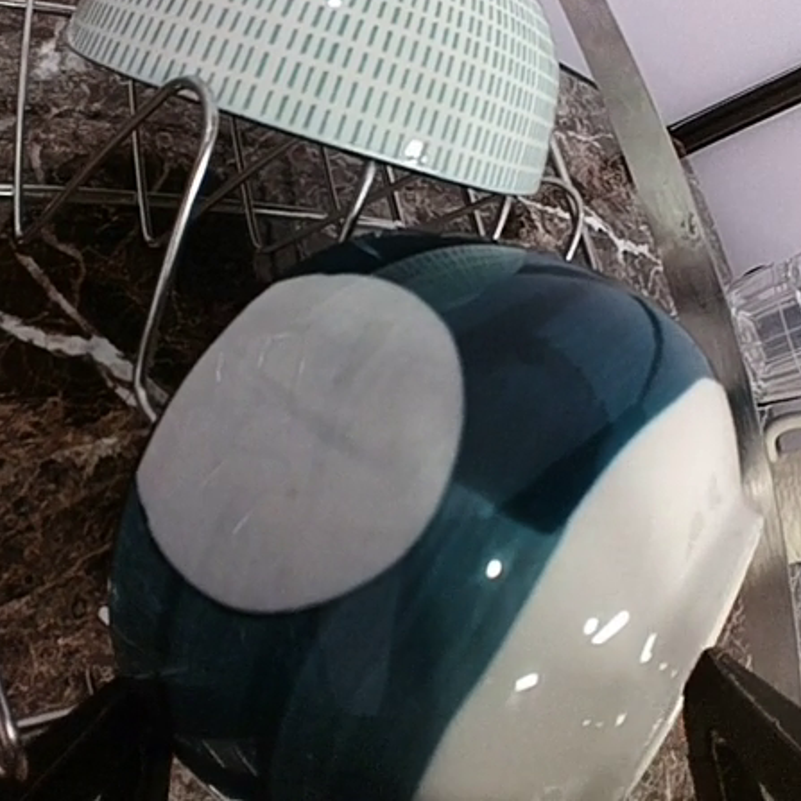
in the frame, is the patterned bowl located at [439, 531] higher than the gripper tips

Yes.

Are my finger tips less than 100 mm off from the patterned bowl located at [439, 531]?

Yes.

